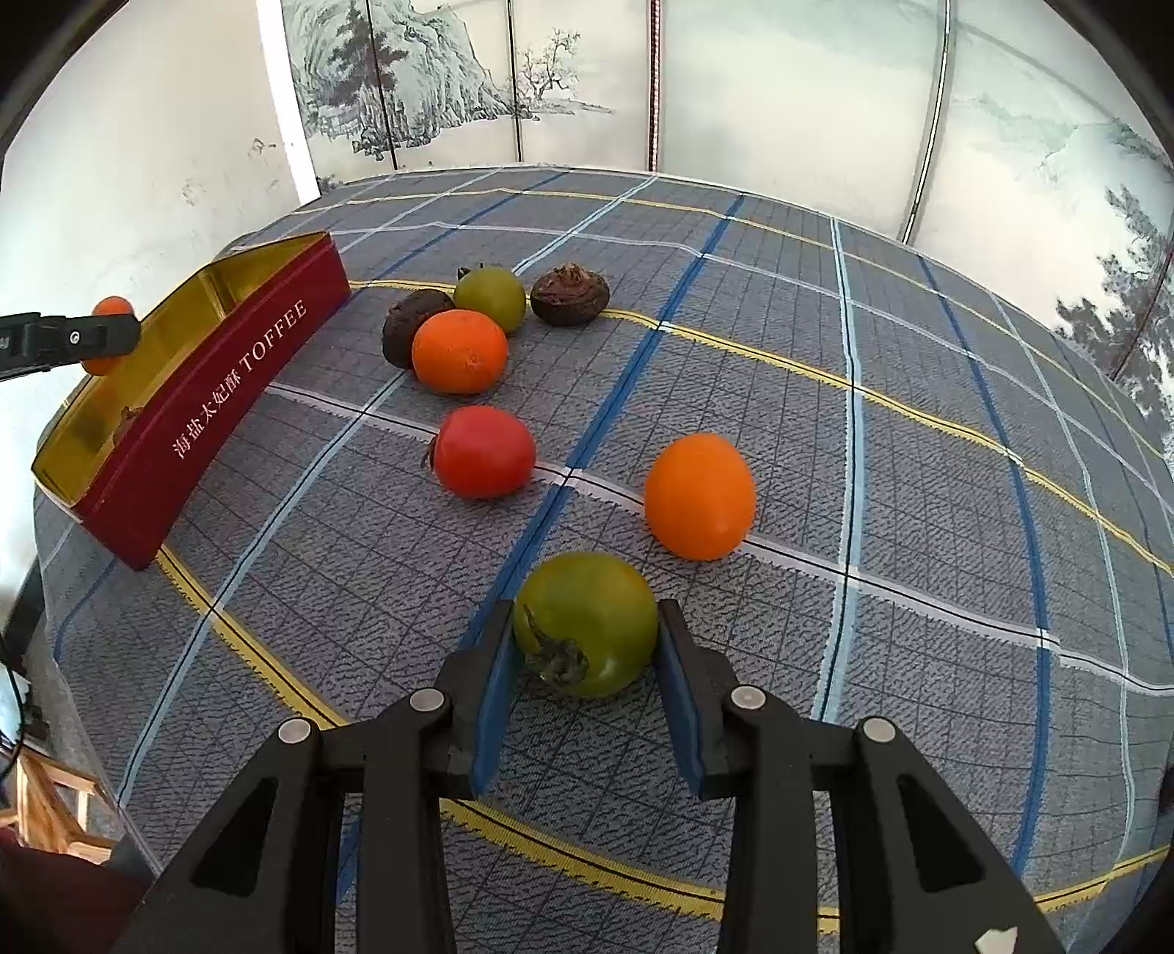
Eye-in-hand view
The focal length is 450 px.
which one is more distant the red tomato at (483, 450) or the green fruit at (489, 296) green fruit
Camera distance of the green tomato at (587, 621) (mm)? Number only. 97
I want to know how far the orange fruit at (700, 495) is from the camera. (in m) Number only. 0.122
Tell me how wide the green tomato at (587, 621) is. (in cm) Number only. 3.4
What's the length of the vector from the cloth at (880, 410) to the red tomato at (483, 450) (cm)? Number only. 18.2
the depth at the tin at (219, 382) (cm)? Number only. 17.0
